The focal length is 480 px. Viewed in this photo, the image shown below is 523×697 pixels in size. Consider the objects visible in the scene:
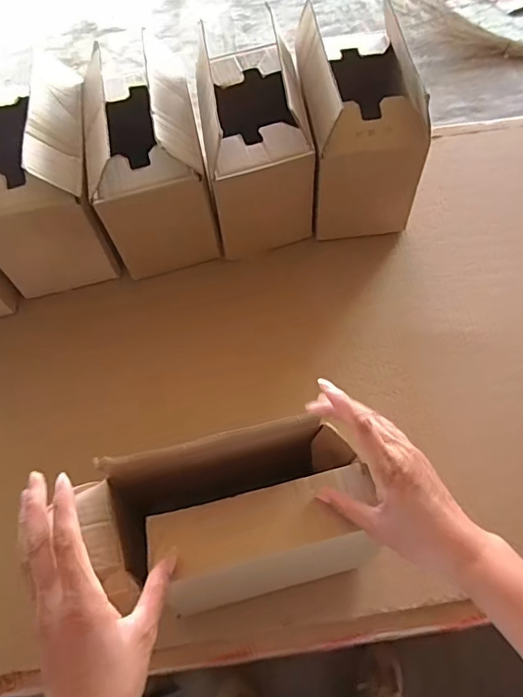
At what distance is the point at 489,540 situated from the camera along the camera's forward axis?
0.34 m

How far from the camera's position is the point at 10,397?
674 millimetres

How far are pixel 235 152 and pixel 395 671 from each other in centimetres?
112.1

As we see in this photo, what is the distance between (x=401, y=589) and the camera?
476 mm

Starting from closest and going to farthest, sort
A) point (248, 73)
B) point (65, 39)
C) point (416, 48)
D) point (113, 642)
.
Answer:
point (113, 642), point (248, 73), point (416, 48), point (65, 39)

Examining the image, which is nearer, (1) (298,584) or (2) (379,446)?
(2) (379,446)

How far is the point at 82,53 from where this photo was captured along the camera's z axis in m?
2.37

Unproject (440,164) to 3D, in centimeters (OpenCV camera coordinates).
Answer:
(27.5, -28.4, 71.3)

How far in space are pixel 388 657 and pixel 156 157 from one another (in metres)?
1.12

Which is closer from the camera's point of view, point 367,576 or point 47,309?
point 367,576

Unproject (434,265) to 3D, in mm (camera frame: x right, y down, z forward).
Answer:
(241, -116, 651)

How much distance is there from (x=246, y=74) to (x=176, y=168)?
19.1 cm

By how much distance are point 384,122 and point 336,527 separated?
0.45m

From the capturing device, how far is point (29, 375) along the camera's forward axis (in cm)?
68.5

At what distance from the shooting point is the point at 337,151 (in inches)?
22.51

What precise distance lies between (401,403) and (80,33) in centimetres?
264.0

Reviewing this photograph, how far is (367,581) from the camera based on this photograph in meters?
0.48

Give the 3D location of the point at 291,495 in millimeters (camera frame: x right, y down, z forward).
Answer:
(25, 120, 400)

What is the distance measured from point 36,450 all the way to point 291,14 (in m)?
2.53

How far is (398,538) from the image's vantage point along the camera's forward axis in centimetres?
34.5

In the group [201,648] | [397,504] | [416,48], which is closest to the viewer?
[397,504]

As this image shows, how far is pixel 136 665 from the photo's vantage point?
0.32 m

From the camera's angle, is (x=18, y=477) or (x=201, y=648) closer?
(x=201, y=648)
